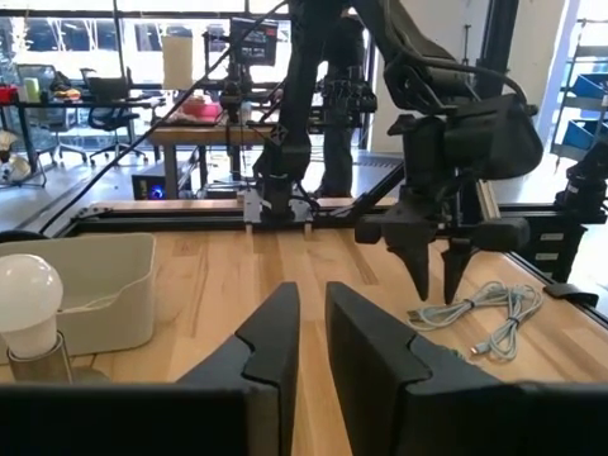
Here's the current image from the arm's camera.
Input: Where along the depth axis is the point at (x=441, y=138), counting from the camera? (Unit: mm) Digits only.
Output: 412
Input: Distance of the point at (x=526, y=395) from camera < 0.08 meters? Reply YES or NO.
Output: YES
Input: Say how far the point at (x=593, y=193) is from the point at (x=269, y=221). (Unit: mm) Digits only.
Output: 611
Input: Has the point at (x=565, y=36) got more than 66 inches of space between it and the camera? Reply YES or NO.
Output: YES
